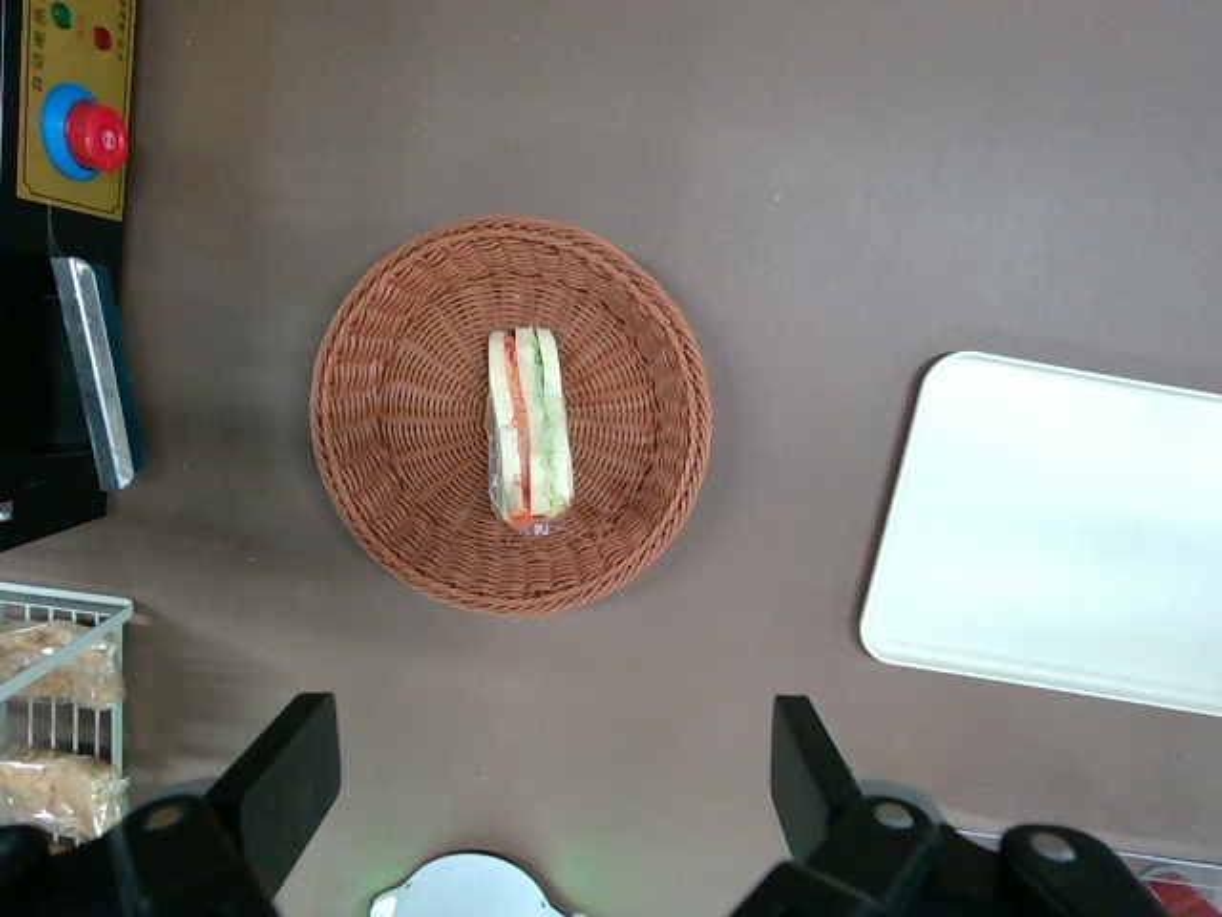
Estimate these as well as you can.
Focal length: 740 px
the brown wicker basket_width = 29 cm
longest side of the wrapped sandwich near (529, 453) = 15 cm
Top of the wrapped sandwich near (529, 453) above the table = 12 cm
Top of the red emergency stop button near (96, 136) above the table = 7 cm
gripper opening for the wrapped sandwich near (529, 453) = 5 cm
